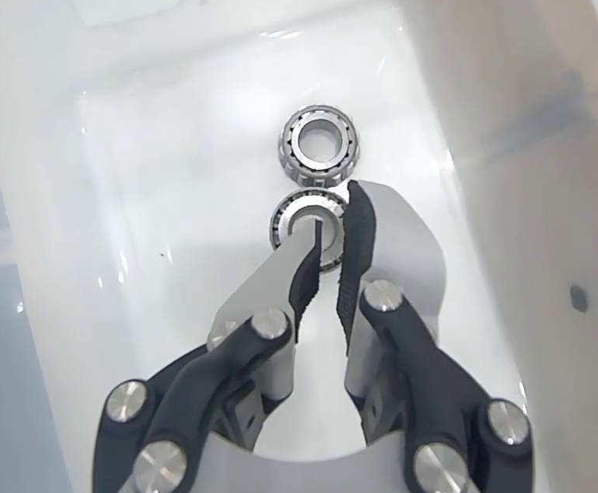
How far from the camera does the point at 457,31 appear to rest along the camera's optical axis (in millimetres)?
138

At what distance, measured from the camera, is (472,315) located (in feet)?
0.571

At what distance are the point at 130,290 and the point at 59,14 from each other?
4.65 inches

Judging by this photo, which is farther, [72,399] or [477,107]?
[72,399]

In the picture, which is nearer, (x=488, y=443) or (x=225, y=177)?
(x=488, y=443)

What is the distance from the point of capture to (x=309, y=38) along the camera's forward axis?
17.5cm

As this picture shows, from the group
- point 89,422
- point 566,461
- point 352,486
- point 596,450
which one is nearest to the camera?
point 352,486

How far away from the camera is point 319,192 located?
16.9 centimetres

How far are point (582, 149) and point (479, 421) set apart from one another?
0.270 ft

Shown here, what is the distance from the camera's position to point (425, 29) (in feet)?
0.530

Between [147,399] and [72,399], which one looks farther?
[72,399]

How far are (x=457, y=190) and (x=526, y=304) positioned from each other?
0.059m

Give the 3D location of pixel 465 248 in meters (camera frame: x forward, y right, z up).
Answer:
(0.173, 0.079, -0.001)

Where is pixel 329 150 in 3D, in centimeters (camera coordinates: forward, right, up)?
(17.0, 1.4, 4.4)

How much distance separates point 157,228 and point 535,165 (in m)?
0.161

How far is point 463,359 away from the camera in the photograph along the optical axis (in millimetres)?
175

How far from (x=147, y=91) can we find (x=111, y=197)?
0.055 m

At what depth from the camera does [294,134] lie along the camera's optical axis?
0.165m

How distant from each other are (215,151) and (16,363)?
5.43 inches

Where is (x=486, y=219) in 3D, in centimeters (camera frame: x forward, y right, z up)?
(16.4, 8.5, 1.2)

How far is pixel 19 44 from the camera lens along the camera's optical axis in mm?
145

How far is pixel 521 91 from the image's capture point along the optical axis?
0.115 meters

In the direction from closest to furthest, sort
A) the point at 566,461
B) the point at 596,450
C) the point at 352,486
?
the point at 352,486 → the point at 596,450 → the point at 566,461
